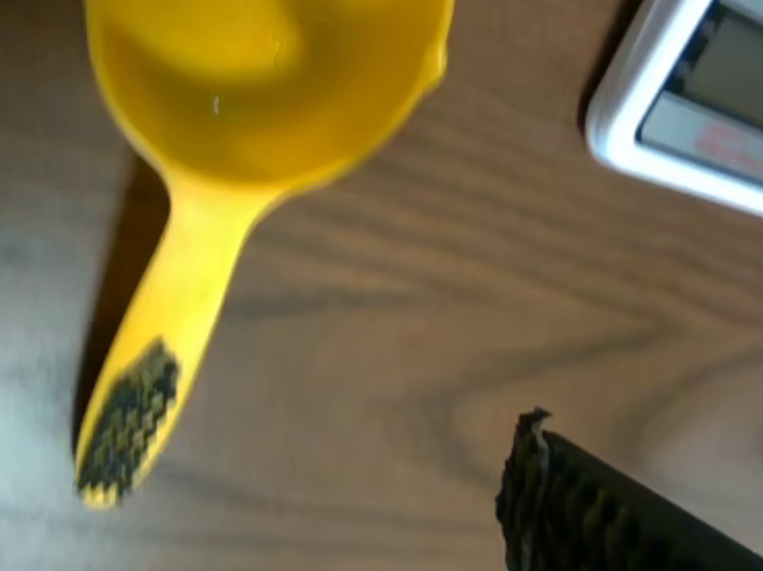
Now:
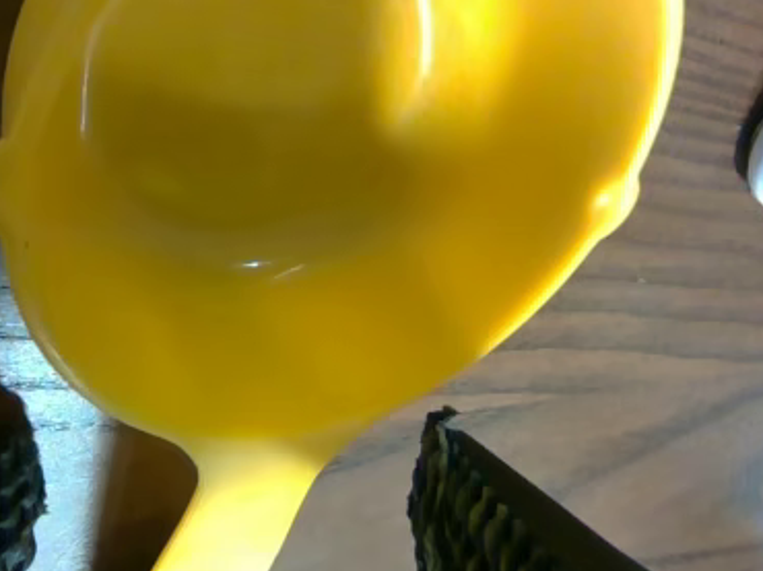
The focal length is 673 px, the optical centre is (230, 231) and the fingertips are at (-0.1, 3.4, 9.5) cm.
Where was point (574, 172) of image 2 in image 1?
[418, 37]
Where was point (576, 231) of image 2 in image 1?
[418, 73]
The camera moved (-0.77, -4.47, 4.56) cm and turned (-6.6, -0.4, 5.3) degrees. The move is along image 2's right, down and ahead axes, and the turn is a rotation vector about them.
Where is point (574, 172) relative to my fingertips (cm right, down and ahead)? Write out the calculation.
Same point in image 1: (418, 37)
Lens distortion: small
Corrected for the turn = (418, 37) rotated by (6.6, 0.4, -5.3) degrees = (408, -68)
Disparity in y = -68 - 172 = -240 px
Pixels from centre = -68 - 231 = -299 px
Depth = (focal length * move down - pixels from centre * move ahead) / disparity = (673 * (-4.47) - (-299) * 4.56) / (-240) = (-3008.31 - (-1363.44)) / (-240) = -1644.87 / (-240) = 6.9 cm
Right of the camera = (x - centre x) * depth / focal length = (574 - 230) * 6.9 / 673 = 3.5 cm
Down from the camera = (y - centre y) * depth / focal length = (172 - 231) * 6.9 / 673 = -0.6 cm
Offset = (right, down, depth) - fingertips = (3.5, -0.6, 6.9) - (-0.1, 3.4, 9.5) = (3.6, -4.0, -2.6) cm
Between the fingers? no
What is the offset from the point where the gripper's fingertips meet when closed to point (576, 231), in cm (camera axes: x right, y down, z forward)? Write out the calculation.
Same point in image 1: (418, 73)
Lens distortion: small
Corrected for the turn = (418, 73) rotated by (6.6, 0.4, -5.3) degrees = (410, -30)
Disparity in y = -30 - 231 = -261 px
Pixels from centre = -30 - 231 = -261 px
Depth = (focal length * move down - pixels from centre * move ahead) / disparity = (673 * (-4.47) - (-261) * 4.56) / (-261) = (-3008.31 - (-1190.16)) / (-261) = -1818.15 / (-261) = 7.0 cm
Right of the camera = (x - centre x) * depth / focal length = (576 - 230) * 7.0 / 673 = 3.6 cm
Down from the camera = (y - centre y) * depth / focal length = (231 - 231) * 7.0 / 673 = 0.0 cm
Offset = (right, down, depth) - fingertips = (3.6, 0.0, 7.0) - (-0.1, 3.4, 9.5) = (3.7, -3.4, -2.5) cm
Between the fingers? no
